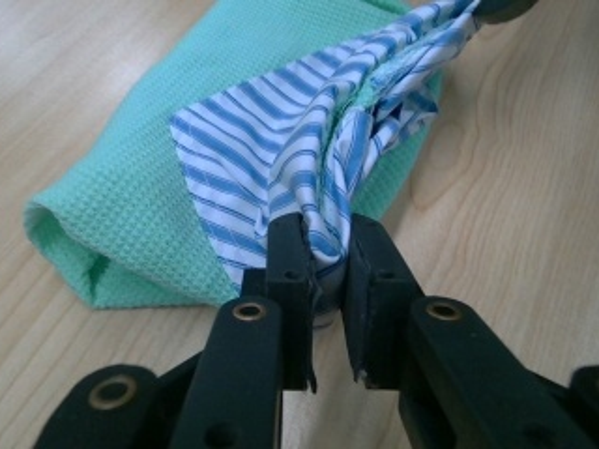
Q: Point to the green waffle-weave towel, then give the depth in cm.
A: (135,216), 11.2 centimeters
Q: the spot at (375,274) or the spot at (53,365) nearer to camera
A: The spot at (375,274)
